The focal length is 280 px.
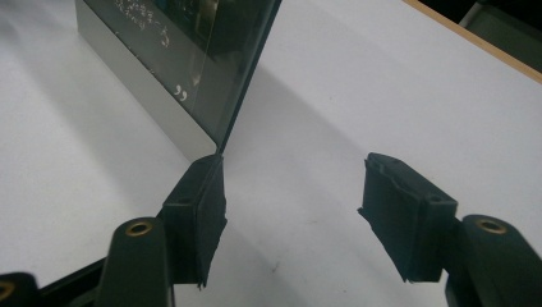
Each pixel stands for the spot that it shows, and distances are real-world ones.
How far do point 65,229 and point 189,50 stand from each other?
0.332ft

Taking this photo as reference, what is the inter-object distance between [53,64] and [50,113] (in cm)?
4.3

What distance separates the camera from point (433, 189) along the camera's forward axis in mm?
74

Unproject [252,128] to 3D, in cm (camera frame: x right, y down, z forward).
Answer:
(-1.2, -1.7, 18.8)

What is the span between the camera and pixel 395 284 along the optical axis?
149 mm

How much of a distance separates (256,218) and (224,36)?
9.3 centimetres

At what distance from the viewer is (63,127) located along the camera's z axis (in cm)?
15.7

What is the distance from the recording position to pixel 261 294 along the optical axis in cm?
13.1

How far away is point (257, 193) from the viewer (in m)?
0.161

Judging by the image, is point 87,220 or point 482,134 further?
point 482,134

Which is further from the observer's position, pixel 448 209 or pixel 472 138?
pixel 472 138

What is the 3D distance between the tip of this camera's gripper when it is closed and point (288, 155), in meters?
0.070

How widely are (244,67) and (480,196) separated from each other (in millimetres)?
198

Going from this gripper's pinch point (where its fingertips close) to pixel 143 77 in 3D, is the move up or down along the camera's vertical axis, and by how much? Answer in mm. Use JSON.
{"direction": "up", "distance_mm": 51}

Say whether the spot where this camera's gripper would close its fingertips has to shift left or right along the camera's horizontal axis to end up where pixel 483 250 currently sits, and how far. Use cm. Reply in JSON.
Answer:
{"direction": "right", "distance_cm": 3.6}

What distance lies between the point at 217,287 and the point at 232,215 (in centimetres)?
3.6

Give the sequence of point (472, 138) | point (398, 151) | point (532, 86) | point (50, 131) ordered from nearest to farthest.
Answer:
point (50, 131)
point (398, 151)
point (472, 138)
point (532, 86)

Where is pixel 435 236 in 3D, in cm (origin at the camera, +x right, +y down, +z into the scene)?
(4.2, 2.1, 7.1)

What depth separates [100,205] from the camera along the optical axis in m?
0.138

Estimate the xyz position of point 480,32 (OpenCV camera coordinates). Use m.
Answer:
(1.044, -0.601, 1.374)

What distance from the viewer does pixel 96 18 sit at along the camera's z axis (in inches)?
7.01

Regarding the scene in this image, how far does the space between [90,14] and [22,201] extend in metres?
0.126

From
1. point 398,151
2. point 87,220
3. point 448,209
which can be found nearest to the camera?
point 448,209

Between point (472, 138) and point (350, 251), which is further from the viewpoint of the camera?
point (472, 138)

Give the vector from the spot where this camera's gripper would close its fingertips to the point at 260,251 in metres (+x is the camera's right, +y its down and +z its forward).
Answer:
(-0.014, 0.044, 0.031)

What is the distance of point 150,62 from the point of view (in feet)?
0.505

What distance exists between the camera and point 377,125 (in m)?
0.218
